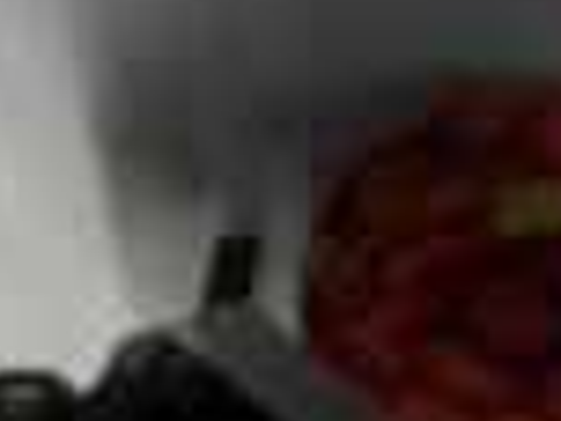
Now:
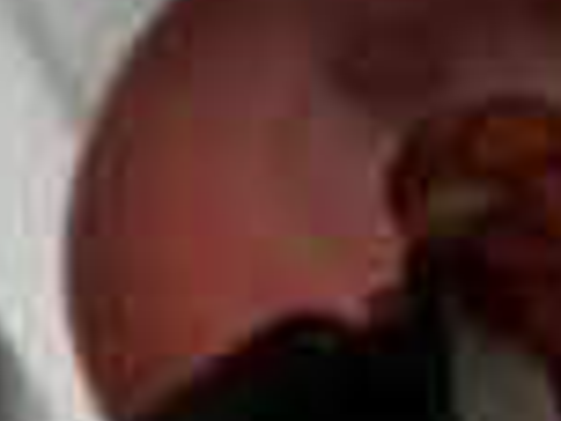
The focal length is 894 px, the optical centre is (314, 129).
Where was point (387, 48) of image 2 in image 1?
out of view
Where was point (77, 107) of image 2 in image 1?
out of view
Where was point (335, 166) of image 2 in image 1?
out of view
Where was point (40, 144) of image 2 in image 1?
out of view
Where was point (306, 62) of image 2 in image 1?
out of view
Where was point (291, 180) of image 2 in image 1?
out of view
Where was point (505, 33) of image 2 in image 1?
out of view
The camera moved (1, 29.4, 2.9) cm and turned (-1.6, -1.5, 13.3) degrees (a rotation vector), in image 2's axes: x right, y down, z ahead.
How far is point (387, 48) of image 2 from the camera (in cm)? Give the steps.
Match in image 1: out of view, so can't triangulate
Depth ≈ 22.4 cm
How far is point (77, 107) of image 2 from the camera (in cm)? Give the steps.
Match in image 1: out of view, so can't triangulate
Depth ≈ 23.6 cm
